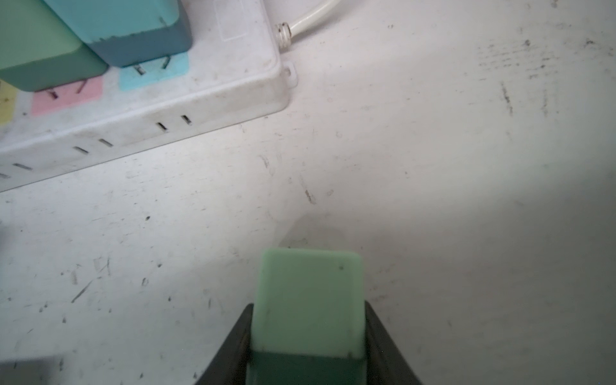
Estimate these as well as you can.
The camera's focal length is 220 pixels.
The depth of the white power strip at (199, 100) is 0.104 metres.
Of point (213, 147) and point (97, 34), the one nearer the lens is point (97, 34).
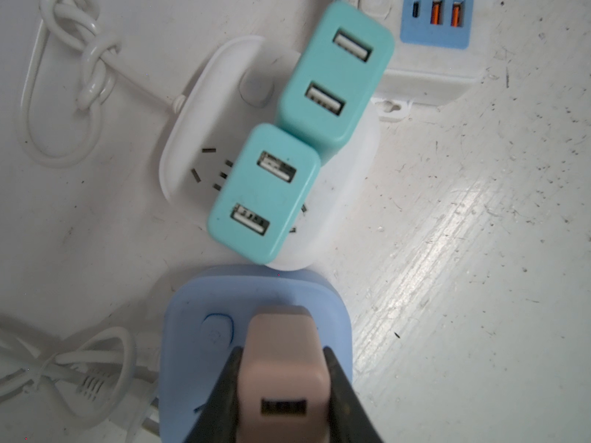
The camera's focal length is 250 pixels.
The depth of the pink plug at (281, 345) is 0.078 metres.
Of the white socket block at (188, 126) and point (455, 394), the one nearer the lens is the white socket block at (188, 126).
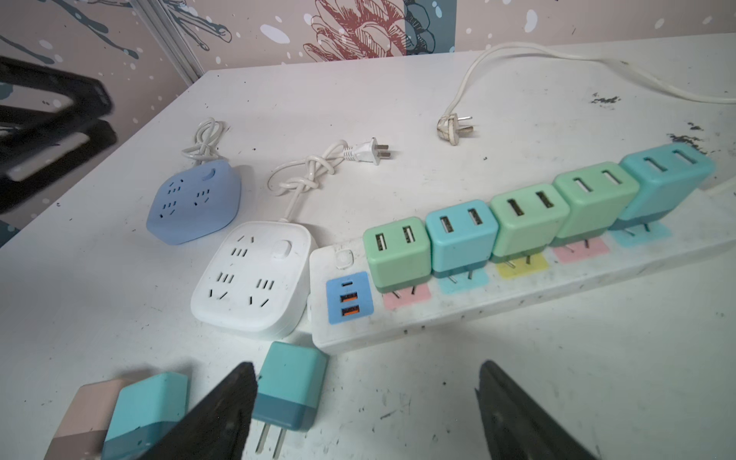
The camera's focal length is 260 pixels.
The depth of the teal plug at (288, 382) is 0.174 metres.
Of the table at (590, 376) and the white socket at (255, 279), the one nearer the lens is the table.
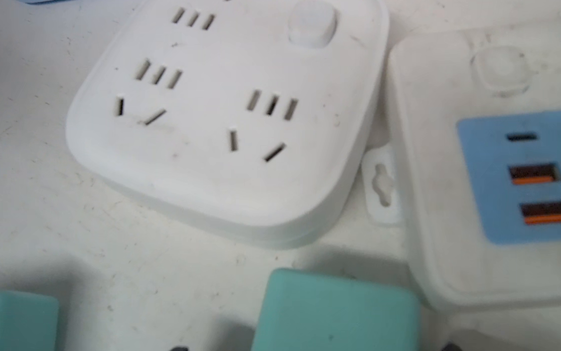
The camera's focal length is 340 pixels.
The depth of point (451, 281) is 0.077 metres.
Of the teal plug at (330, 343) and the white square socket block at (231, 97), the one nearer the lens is the teal plug.
